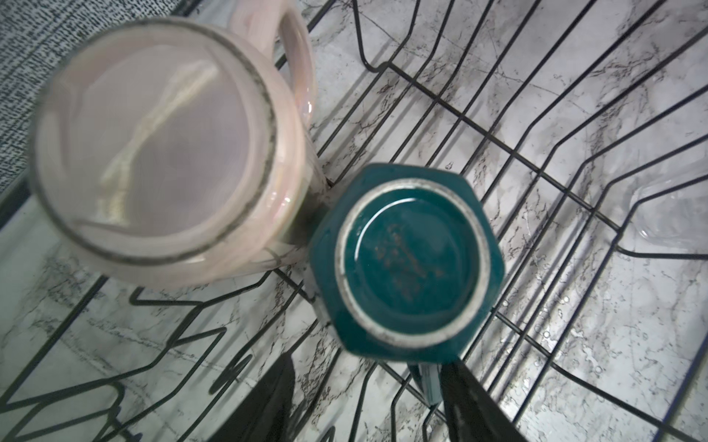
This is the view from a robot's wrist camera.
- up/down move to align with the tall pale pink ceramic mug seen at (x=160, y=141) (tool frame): up: 8 centimetres
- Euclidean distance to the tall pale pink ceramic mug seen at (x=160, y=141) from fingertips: 10 centimetres
